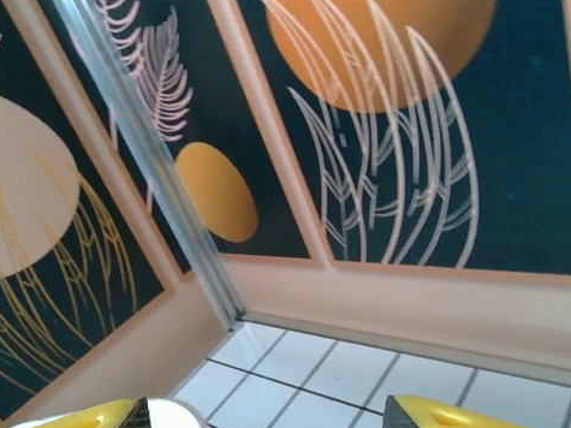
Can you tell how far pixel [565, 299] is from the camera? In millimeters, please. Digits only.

490

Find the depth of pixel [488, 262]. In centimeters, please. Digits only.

52.3

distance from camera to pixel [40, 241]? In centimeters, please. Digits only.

65.7

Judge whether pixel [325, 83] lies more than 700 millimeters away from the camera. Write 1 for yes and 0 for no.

0

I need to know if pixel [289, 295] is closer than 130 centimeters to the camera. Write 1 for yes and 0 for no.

1

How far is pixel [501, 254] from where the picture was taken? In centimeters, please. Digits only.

50.8

